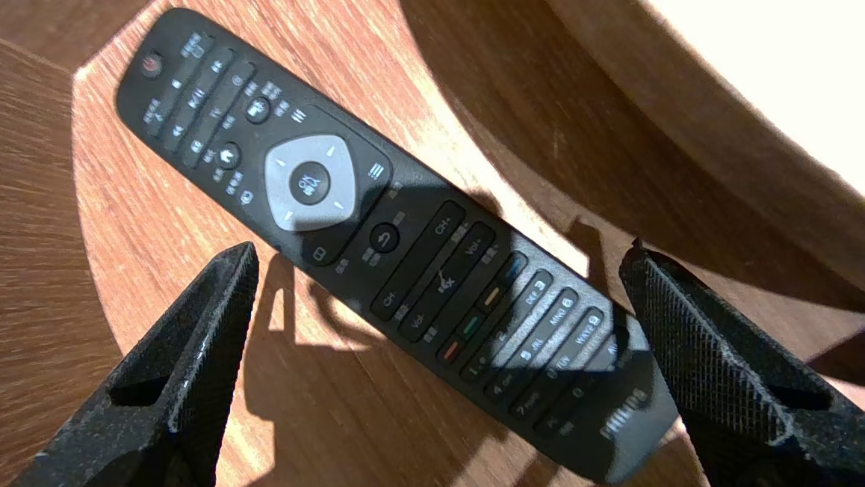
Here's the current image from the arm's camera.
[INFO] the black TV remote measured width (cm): 5.1
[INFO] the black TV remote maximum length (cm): 21.5
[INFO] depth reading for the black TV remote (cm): 15.1
